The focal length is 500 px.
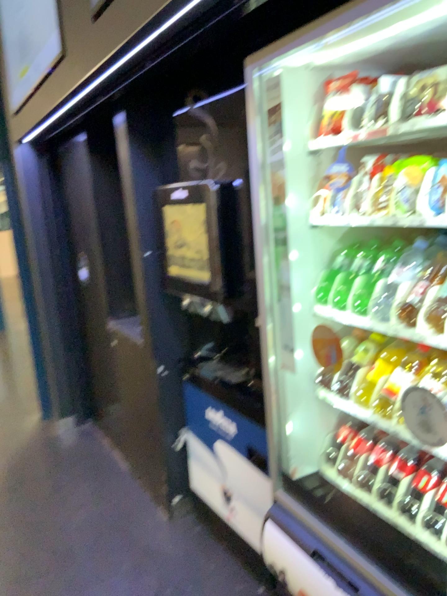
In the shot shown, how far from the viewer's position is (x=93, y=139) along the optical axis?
254 cm

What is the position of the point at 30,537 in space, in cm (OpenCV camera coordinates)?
(-89, 114, 232)

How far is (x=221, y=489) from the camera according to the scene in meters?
1.95

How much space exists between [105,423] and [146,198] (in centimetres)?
144

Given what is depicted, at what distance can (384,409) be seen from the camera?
1.32 m

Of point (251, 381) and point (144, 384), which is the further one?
point (144, 384)

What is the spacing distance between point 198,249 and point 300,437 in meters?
0.72

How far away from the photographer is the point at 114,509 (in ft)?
8.11

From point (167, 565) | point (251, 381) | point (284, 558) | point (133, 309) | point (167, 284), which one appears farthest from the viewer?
point (133, 309)

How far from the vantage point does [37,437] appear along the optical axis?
3322 mm

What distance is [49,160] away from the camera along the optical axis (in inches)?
120

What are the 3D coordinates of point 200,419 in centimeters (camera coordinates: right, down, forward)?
(-9, 52, 204)

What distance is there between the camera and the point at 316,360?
133cm

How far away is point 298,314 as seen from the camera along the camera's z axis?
1.55m

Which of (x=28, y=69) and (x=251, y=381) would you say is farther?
(x=28, y=69)

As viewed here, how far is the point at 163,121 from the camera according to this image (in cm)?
202

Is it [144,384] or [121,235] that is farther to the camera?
[121,235]

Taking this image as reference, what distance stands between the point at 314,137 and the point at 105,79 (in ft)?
2.35

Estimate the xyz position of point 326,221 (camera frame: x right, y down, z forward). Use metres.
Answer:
(0.29, -0.20, 1.41)

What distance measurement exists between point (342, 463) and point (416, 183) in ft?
2.85

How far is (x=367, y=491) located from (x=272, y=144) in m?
1.06

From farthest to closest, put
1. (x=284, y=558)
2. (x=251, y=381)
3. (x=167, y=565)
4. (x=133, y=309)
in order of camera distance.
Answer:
1. (x=133, y=309)
2. (x=167, y=565)
3. (x=251, y=381)
4. (x=284, y=558)

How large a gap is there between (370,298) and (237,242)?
1.52 ft
